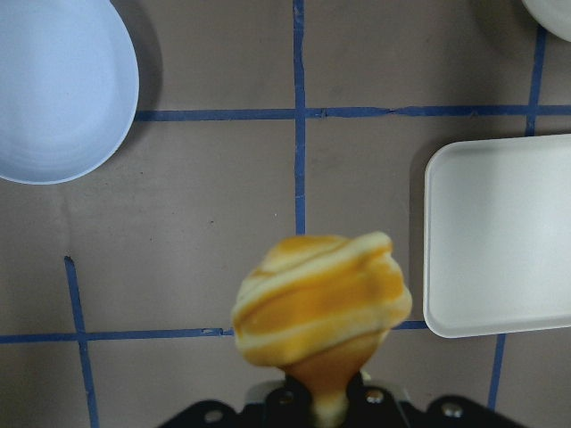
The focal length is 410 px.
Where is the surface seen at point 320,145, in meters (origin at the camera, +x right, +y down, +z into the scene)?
(0.034, -0.069, 0.421)

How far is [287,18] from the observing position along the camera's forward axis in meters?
0.39

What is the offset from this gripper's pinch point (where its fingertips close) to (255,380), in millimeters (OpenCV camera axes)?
(-49, 138, 327)

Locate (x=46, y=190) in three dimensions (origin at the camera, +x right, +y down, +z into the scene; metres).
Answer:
(-0.245, -0.024, 0.422)

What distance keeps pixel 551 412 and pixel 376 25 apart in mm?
511

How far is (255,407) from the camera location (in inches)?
4.55

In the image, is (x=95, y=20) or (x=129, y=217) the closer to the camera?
(x=95, y=20)

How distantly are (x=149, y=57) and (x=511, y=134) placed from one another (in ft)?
1.21

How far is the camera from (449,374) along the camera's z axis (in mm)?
496

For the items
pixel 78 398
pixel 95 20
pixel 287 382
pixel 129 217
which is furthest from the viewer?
pixel 78 398

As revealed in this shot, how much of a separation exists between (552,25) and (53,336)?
602 mm

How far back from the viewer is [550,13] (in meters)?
0.39

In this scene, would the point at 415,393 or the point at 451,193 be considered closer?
the point at 451,193

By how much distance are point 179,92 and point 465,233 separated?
33.1 centimetres

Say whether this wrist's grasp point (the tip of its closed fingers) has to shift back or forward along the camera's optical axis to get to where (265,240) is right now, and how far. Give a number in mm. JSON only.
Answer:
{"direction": "forward", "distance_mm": 284}

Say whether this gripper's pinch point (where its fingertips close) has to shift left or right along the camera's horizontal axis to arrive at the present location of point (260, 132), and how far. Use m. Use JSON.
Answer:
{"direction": "left", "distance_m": 0.038}

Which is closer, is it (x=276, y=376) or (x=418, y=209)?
(x=418, y=209)

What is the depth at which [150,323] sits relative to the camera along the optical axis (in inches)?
18.26

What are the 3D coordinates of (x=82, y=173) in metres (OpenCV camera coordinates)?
(-0.193, -0.038, 0.390)

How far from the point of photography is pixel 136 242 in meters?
0.44

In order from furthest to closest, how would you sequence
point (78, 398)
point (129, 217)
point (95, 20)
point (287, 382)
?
point (78, 398) → point (129, 217) → point (95, 20) → point (287, 382)

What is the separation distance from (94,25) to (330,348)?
387mm

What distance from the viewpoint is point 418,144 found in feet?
1.39

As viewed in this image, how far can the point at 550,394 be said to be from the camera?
51.1 centimetres

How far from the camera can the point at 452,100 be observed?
415 mm

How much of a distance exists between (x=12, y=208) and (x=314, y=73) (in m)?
0.34

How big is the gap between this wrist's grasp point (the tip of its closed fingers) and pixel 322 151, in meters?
0.29
